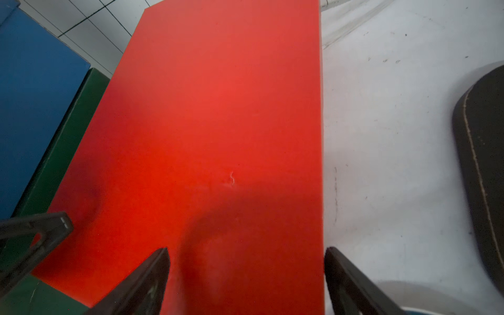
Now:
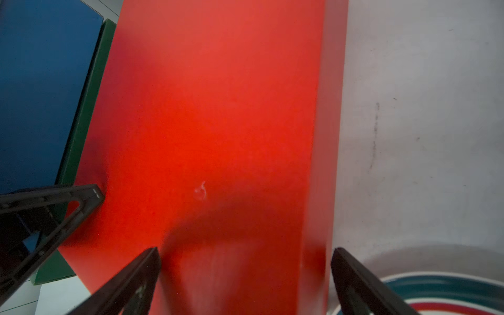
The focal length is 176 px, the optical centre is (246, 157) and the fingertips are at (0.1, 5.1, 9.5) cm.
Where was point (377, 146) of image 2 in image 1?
[338, 203]
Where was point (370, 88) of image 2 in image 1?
[329, 155]
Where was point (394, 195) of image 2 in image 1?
[356, 246]
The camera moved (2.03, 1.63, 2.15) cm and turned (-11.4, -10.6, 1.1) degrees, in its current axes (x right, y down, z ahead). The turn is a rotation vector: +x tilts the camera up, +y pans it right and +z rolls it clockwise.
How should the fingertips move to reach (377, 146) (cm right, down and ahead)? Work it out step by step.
In image 1: (338, 203)
Lens distortion: small, but non-square pixels can throw off triangulation
Depth: about 15.3 cm
Right of the camera: about 11.4 cm
Down from the camera: about -0.8 cm
From the fingertips = (right, down, depth) - fingertips = (11.4, -0.8, 15.3) - (0.1, 5.1, 9.5) = (11.3, -5.9, 5.8) cm
If I closed now, would that point be between the fingertips? no
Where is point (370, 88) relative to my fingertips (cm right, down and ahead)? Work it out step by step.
In image 1: (329, 155)
Lens distortion: small, but non-square pixels can throw off triangulation
Depth: about 16.6 cm
Right of the camera: about 11.7 cm
Down from the camera: about -6.0 cm
From the fingertips = (right, down, depth) - fingertips = (11.7, -6.0, 16.6) - (0.1, 5.1, 9.5) = (11.6, -11.1, 7.1) cm
If I closed now, would that point be between the fingertips? no
